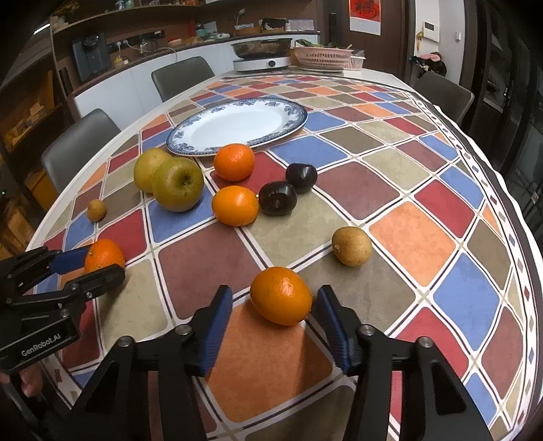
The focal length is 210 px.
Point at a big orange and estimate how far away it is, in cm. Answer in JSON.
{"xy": [280, 294], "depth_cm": 10.1}
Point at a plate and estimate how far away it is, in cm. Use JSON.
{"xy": [251, 121], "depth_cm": 29.0}
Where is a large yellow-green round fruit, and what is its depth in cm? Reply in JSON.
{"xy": [149, 161], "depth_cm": 17.6}
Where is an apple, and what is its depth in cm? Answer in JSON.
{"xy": [178, 181], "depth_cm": 15.5}
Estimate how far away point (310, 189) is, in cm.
18.6
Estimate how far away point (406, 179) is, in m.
0.190
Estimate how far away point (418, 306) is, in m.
0.112
